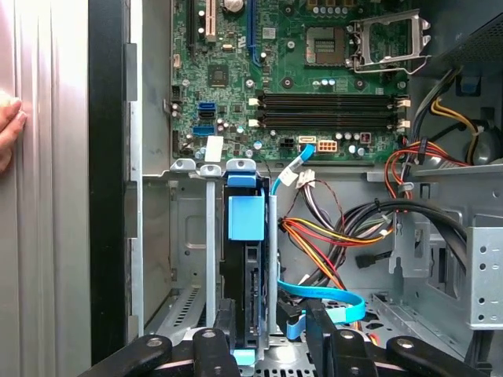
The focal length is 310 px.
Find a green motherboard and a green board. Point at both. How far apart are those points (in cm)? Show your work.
Green motherboard: at (278, 50), depth ≈ 32.0 cm
Green board: at (284, 29), depth ≈ 32.0 cm
Offset in the image plane ≈ 2.3 cm
Depth offset = 32.0 - 32.0 = 0.0 cm
Distance = √(offset in the image plane² + depth offset²) = √(2.3² + 0.0²) = 2.3 cm
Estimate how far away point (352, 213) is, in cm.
29.4
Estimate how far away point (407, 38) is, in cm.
30.7
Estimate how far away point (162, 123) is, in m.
0.30
